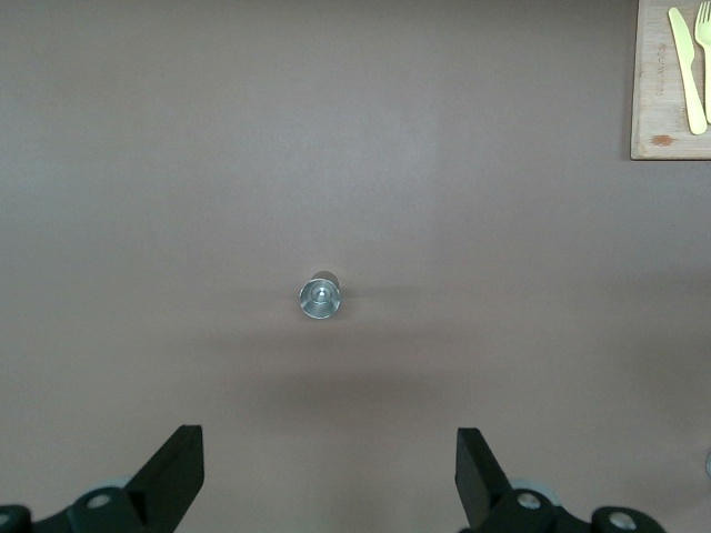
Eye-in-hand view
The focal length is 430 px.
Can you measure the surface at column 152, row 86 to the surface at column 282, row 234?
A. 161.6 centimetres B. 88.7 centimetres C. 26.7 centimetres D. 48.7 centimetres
C
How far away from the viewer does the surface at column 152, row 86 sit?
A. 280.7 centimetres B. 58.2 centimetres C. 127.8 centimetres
B
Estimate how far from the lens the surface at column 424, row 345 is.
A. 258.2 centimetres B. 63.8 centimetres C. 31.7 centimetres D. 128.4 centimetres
B
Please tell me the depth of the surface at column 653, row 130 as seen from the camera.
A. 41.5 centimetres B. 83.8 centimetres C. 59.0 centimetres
C
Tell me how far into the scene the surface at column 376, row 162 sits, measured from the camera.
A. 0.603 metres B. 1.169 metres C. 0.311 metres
A
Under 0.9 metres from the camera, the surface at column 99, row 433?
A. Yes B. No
A
